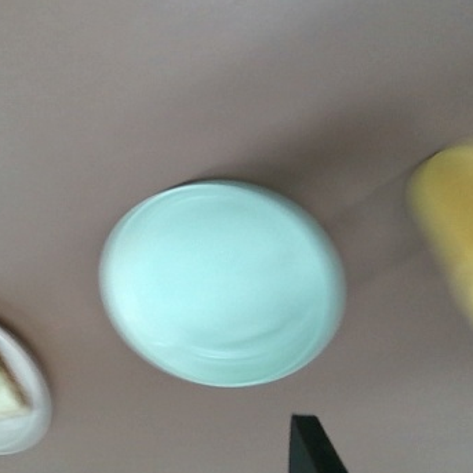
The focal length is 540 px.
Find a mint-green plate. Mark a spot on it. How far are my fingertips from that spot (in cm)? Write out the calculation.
Where the fingertips would meet: pixel (137, 425), depth ≈ 16.4 cm
Mint-green plate: pixel (222, 280), depth ≈ 47.3 cm
Ahead = object depth - fingertip depth = 47.3 - 16.4 = 30.9 cm
Right of the fingertips ≈ 5.5 cm
Down from the fingertips ≈ -1.6 cm
Straight-line distance = √(ahead² + right² + down²) = √(30.9² + 5.5² + (-1.6)²) = 31.4 cm
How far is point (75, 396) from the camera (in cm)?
58.5
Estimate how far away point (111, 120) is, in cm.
44.1
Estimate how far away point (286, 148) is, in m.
0.416
